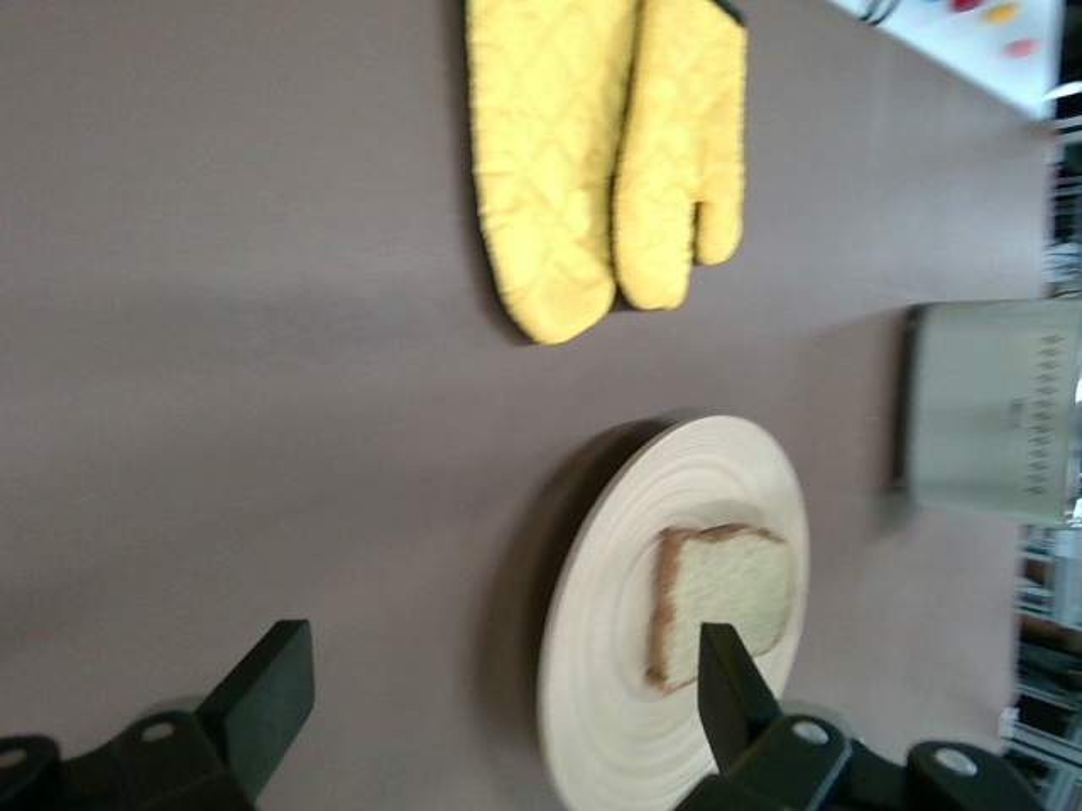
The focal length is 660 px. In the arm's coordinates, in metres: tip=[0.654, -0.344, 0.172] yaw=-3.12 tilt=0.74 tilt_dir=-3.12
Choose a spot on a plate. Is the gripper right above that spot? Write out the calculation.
Plate: at (607, 674)
Where the gripper would land: (262, 529)
Gap right in the image ≈ 0.214 m
Gap up in the image ≈ -0.140 m
Image right, in the arm's axes = (cos(yaw), sin(yaw)) = (cos(-3.12), sin(-3.12)) = (-1.000, -0.022)
Image up, in the arm's axes = (-sin(yaw), cos(yaw)) = (0.022, -1.000)
Move = gap right × image right + gap up × image up = 0.214 × (-1.000, -0.022) + (-0.140) × (0.022, -1.000) = (-0.217, 0.135) m
New position = tip + move = (0.654, -0.344) + (-0.217, 0.135) = (0.437, -0.209) m
Length of the move = √((-0.217)² + 0.135²) = 0.256 m
Lined up (within 0.02 m)? 0.256 ≥ 0.02, so no
